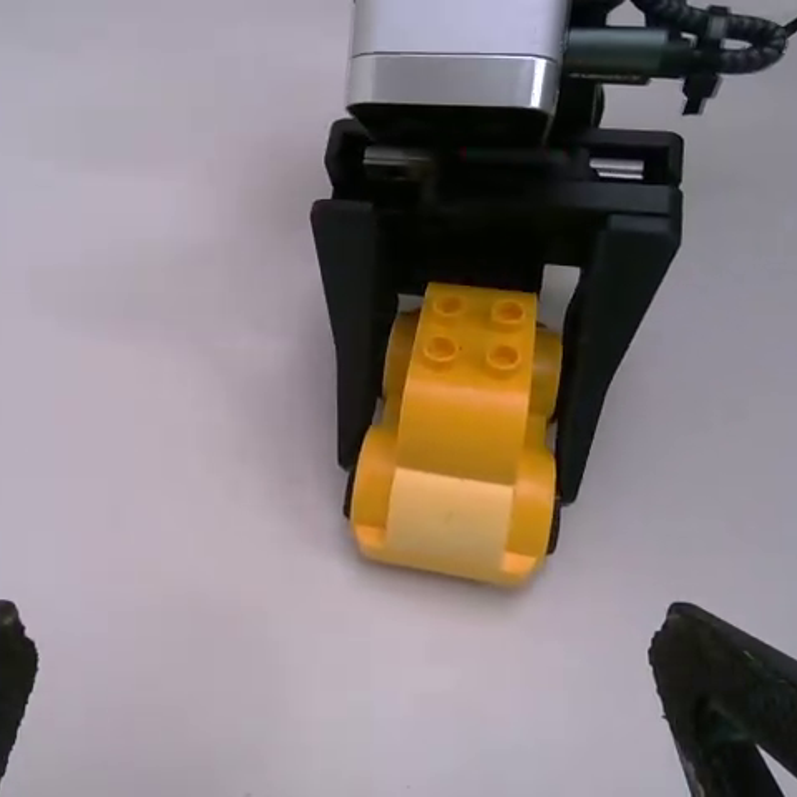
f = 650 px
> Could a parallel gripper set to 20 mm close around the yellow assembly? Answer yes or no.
no
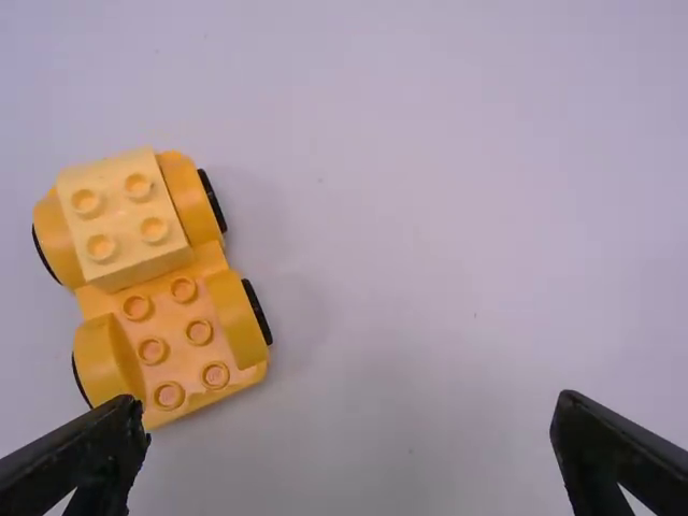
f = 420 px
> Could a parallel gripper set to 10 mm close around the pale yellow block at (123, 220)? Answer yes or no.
no
